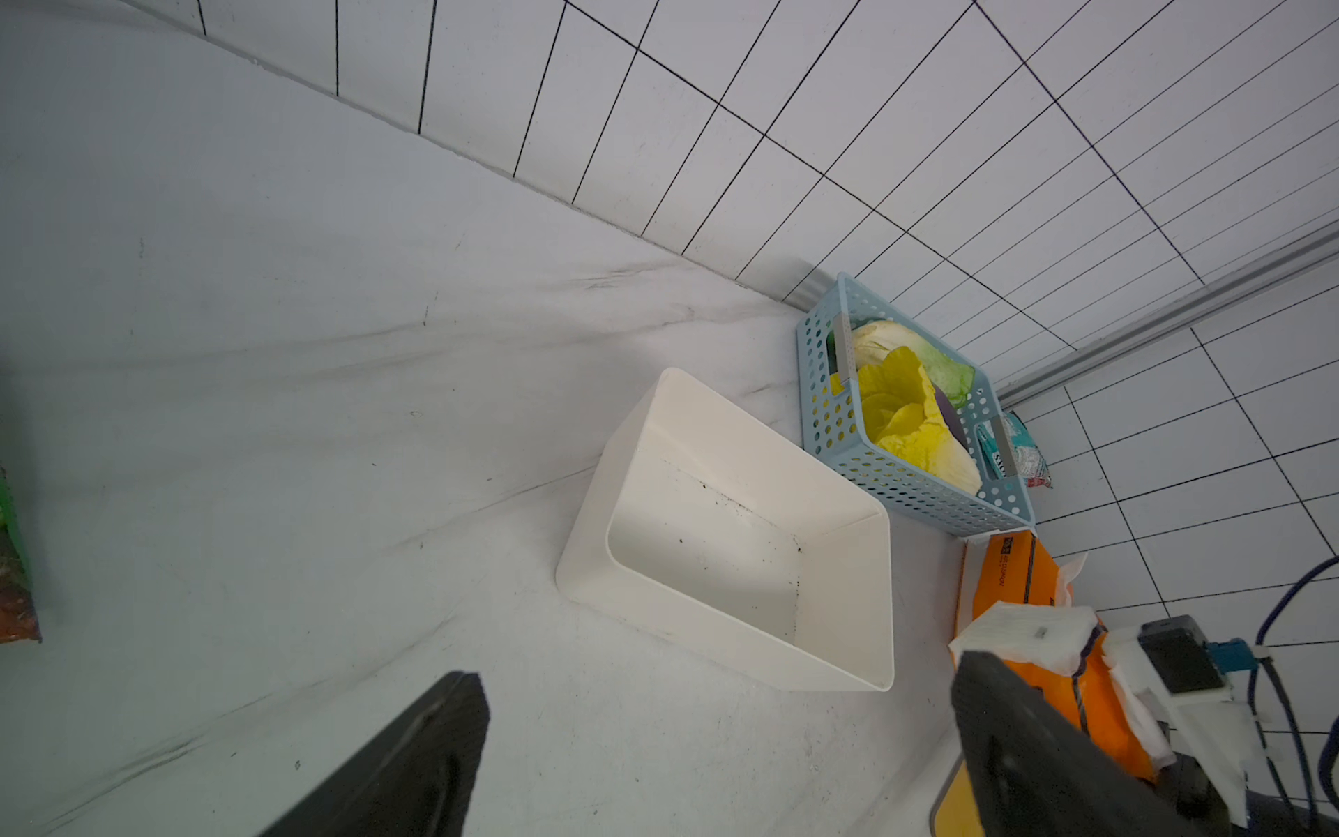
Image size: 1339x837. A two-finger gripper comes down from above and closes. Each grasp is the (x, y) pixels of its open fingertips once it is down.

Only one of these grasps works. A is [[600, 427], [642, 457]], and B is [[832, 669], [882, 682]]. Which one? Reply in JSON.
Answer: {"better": "A", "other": "off_balance"}

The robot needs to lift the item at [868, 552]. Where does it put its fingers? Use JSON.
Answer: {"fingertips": [[729, 688], [741, 601]]}

